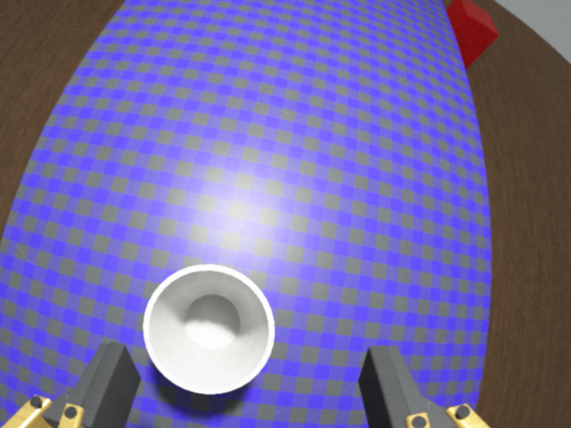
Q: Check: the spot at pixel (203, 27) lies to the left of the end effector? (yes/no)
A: Yes
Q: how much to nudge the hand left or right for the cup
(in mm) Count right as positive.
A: -47
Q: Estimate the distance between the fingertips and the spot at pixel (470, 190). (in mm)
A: 409
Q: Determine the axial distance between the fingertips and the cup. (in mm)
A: 131
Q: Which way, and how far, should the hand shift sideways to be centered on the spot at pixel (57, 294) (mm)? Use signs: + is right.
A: -205
